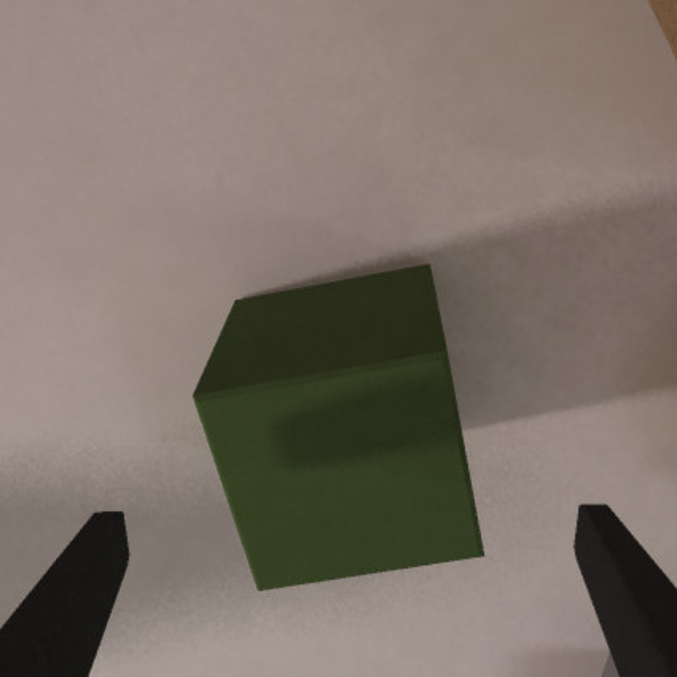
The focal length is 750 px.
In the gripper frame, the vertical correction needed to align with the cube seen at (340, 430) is 9 mm up.
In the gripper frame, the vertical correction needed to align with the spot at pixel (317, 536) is 11 mm down.
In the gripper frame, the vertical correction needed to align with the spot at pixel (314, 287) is 19 mm up.
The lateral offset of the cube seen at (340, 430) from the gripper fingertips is 2 mm to the left.
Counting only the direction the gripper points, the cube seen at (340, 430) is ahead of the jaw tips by 12 mm.
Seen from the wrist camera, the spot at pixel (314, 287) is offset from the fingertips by 7 mm to the left.
